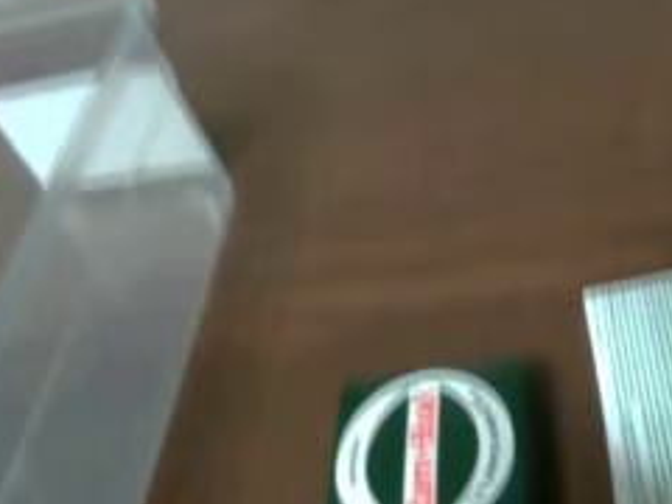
Q: depth from camera for point (491, 424)
Roughly is fine. Tell me briefly.
A: The depth at point (491, 424) is 264 millimetres.
Q: What's the range from the camera to point (597, 357)? Roughly is fine. Tell me briefly.
A: Looking through the camera, point (597, 357) is about 264 millimetres away.
Q: Compute the depth of point (141, 357) in camera coordinates. Roughly is fine. Tell me briefly.
A: Along the camera's viewing axis, point (141, 357) is 334 millimetres out.
Q: What's the distance between point (491, 424) and point (614, 292)? Roughly is fine. Tell me briefly.
A: Straight-line distance, point (491, 424) to point (614, 292): 58 millimetres.
Q: I'm trying to figure out if point (18, 452) or point (508, 91) is closer to the camera. Which? Answer in a sentence.
A: Between point (18, 452) and point (508, 91), the one closer to the camera is point (18, 452).
